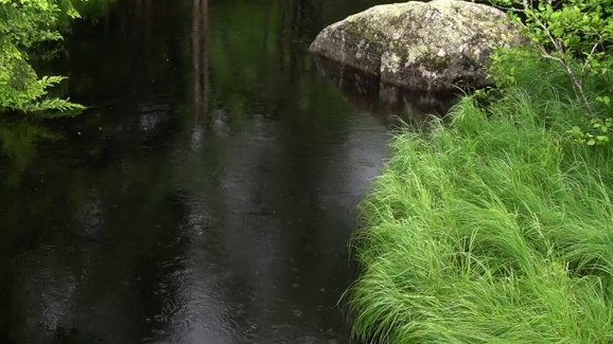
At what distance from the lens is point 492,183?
28.6 feet

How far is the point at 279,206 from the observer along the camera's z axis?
9577 mm

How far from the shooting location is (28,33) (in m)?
13.0

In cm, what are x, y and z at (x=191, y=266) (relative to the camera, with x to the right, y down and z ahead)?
(-113, 92, 818)

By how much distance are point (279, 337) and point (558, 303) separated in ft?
7.14

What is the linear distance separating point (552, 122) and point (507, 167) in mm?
1358

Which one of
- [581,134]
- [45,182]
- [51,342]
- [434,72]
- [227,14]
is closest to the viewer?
[51,342]

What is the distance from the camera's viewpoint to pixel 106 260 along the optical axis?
322 inches

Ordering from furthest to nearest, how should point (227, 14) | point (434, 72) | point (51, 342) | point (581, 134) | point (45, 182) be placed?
1. point (227, 14)
2. point (434, 72)
3. point (45, 182)
4. point (581, 134)
5. point (51, 342)

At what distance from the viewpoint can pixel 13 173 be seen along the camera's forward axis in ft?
33.1

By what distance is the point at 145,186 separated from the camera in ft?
32.5

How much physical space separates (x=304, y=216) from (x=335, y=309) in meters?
1.87

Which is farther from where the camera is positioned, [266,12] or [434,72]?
[266,12]

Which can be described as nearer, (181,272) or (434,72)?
(181,272)

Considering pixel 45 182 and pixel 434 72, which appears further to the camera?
pixel 434 72

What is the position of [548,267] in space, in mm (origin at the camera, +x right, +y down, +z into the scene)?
(1910, 755, 7228)

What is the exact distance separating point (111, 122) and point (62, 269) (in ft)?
14.5

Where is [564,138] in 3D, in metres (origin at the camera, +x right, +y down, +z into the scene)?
(2.61, -0.37, 9.18)

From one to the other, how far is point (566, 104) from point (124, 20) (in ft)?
37.8

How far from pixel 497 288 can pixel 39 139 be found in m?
6.83

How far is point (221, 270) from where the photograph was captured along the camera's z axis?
8131 millimetres

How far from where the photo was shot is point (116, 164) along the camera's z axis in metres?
10.5

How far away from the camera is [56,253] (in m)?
8.26
